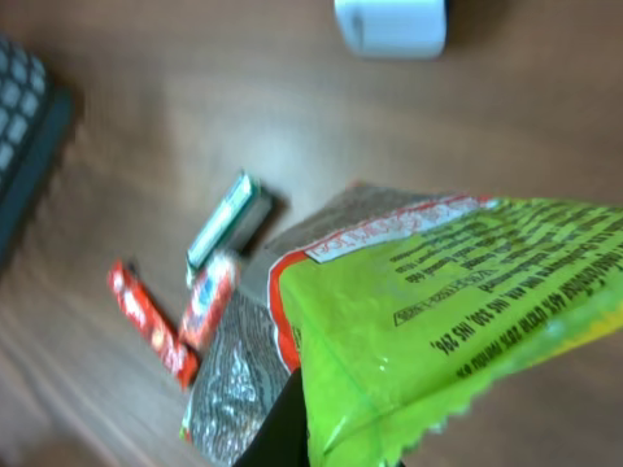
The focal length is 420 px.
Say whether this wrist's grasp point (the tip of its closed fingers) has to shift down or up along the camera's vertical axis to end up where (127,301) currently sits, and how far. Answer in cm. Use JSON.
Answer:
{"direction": "down", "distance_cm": 3.3}

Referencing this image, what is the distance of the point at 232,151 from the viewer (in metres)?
0.42

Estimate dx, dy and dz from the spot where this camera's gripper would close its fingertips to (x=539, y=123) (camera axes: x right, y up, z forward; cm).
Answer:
(16.6, 11.5, 21.0)

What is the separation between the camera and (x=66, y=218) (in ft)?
1.66

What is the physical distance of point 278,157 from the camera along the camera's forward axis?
1.299 feet

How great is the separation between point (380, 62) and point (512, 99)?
11.8cm

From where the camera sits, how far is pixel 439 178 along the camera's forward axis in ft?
1.08

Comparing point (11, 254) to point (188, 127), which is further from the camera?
point (11, 254)

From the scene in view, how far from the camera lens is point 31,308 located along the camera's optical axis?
49.8 cm

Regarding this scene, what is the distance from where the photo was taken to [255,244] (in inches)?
15.18

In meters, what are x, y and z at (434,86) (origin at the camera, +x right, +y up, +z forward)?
(0.102, 0.122, 0.346)

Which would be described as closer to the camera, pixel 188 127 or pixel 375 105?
pixel 375 105

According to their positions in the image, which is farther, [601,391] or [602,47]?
[602,47]

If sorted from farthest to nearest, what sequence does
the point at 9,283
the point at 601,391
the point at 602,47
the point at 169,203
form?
1. the point at 9,283
2. the point at 169,203
3. the point at 602,47
4. the point at 601,391

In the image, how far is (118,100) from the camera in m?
0.51

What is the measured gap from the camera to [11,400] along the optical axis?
0.48 metres

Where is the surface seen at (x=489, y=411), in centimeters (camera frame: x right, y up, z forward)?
(12.0, -12.0, 27.9)

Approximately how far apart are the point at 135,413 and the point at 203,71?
0.36m

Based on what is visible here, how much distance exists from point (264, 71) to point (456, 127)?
0.20m

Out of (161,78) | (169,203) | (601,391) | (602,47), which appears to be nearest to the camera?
(601,391)

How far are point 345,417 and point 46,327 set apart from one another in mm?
519

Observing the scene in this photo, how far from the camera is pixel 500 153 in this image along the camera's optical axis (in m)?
0.31

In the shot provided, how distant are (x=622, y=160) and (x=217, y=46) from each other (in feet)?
1.30

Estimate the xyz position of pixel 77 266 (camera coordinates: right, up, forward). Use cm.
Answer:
(-26.5, -3.8, 48.0)

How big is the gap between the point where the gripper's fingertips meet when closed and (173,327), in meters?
0.34

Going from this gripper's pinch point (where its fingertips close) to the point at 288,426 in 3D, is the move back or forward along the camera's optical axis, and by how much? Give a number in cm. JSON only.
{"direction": "back", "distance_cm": 2.9}

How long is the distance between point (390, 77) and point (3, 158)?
0.45 m
